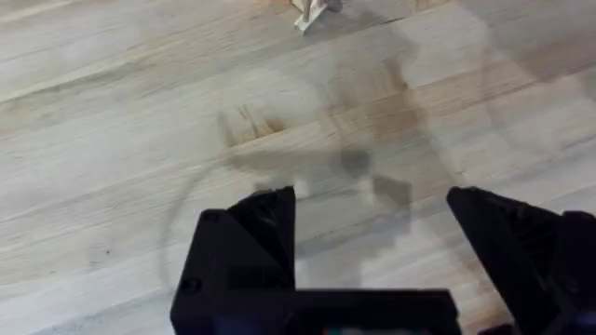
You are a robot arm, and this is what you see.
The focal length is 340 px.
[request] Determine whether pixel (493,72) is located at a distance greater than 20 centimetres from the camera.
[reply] Yes
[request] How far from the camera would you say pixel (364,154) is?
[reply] 42.6 centimetres
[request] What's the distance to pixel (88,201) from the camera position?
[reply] 41.1 centimetres
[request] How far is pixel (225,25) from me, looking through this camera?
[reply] 42.4 centimetres
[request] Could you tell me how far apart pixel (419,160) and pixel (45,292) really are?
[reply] 48.3 centimetres
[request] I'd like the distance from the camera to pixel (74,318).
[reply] 40.6 centimetres
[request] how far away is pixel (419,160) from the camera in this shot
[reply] 42.8 centimetres
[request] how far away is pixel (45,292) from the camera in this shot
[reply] 40.5 centimetres
